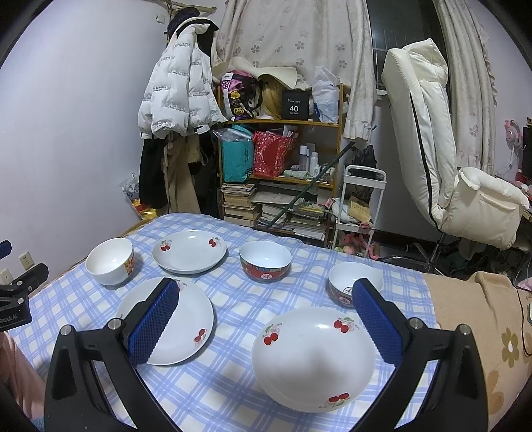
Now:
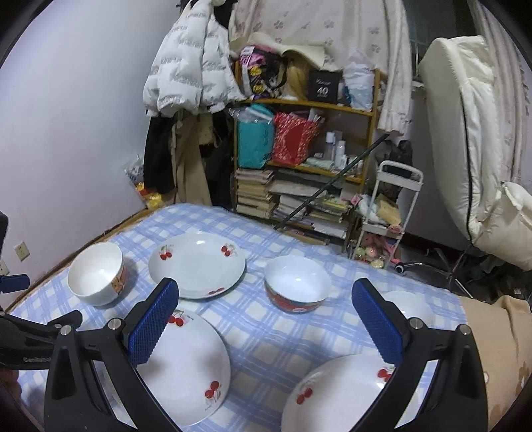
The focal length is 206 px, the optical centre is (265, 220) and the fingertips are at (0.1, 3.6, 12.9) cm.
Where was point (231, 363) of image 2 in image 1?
[215, 316]
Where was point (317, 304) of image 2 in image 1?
[281, 272]
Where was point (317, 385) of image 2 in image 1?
[281, 330]
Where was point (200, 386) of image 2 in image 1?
[191, 334]
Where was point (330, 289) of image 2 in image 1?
[294, 265]
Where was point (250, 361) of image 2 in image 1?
[229, 315]
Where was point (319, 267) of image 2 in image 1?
[284, 248]
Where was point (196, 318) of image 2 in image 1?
[190, 284]
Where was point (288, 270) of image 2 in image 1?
[257, 249]
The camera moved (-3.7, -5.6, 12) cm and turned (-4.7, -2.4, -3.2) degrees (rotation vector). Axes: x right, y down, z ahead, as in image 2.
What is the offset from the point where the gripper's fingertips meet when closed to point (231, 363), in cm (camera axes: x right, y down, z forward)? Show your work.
Match in image 1: (215, 316)
Lens distortion: too large to triangulate
Depth by eye ≈ 22.8 cm
Right of the camera ≈ -4.6 cm
Down from the camera ≈ 19.5 cm
From the fingertips = (right, down, depth) - fingertips = (-4.6, 19.5, 22.8) - (0.1, 3.6, 12.9) = (-4.7, 15.9, 9.9) cm
Between the fingers? no
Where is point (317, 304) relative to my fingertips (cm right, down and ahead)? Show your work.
Match in image 1: (281, 272)
Lens distortion: too large to triangulate
Depth by eye ≈ 28.3 cm
Right of the camera ≈ 7.8 cm
Down from the camera ≈ 12.7 cm
From the fingertips = (right, down, depth) - fingertips = (7.8, 12.7, 28.3) - (0.1, 3.6, 12.9) = (7.7, 9.1, 15.4) cm
Between the fingers? no
